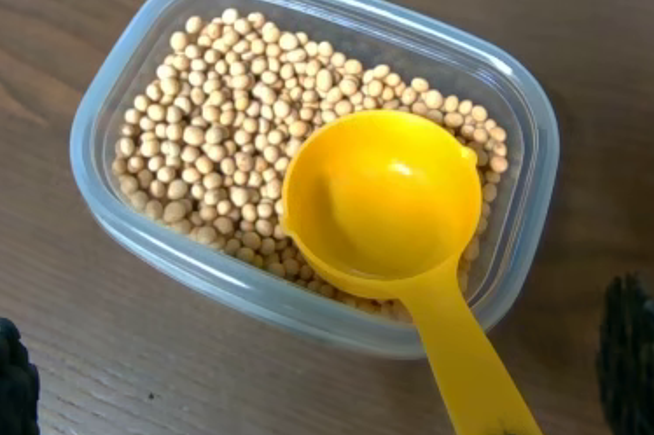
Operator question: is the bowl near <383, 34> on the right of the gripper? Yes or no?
Yes.
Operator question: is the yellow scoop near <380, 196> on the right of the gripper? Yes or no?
Yes.
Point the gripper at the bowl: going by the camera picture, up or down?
Up.
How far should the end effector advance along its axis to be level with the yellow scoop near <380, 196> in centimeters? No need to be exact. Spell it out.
Twelve centimetres.
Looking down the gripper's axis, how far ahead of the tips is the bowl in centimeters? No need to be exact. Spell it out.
Fifteen centimetres.
